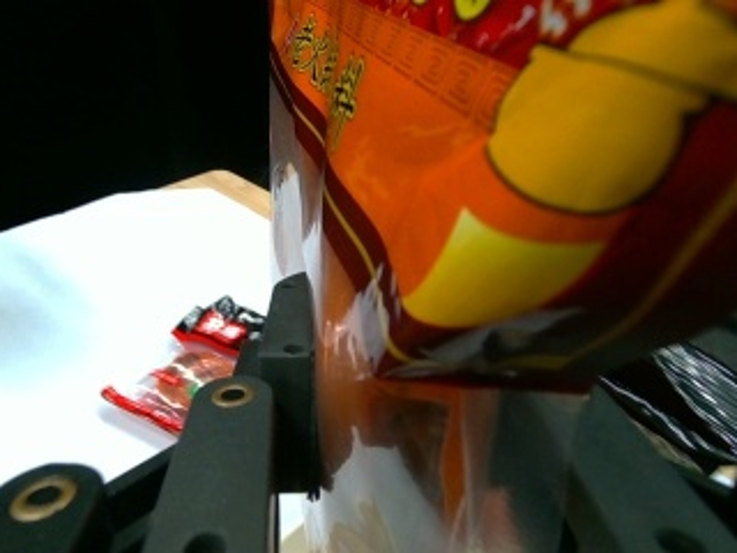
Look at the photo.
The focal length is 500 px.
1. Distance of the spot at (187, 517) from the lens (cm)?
5.2 centimetres
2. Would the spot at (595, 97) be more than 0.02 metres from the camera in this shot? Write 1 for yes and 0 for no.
1
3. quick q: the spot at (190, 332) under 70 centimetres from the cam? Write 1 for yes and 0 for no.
1
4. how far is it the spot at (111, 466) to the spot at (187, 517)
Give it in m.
0.349 metres
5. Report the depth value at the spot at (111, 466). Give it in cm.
34.0 centimetres
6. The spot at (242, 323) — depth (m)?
0.461 metres
